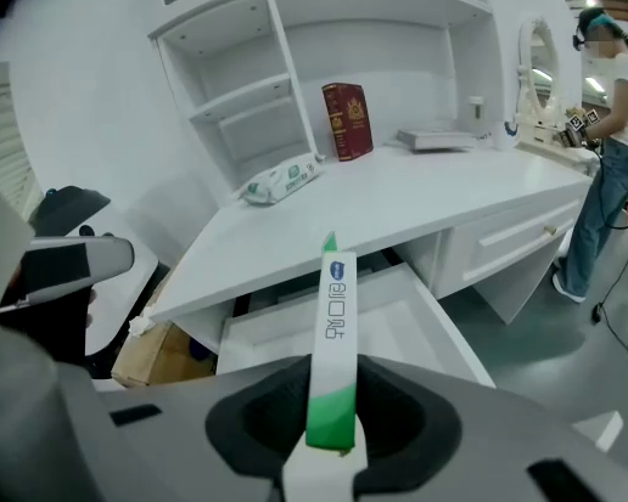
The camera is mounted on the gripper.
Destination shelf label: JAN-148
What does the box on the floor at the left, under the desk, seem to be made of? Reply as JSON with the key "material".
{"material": "cardboard"}
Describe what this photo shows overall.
A gripper holds a slim white and green package in front of a white desk with shelves above it and an open drawer below. A soft white pack, a dark red book and a few other items are on the desktop. Someone in jeans stands off to the right, near a mirror with an ornate white frame.
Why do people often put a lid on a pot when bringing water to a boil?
A lid traps heat and steam, so the water boils sooner.
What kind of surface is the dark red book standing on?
It is standing on a smooth white desktop.
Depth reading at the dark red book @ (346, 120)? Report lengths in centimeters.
46.3 cm.
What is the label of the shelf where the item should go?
Shelf JAN-148
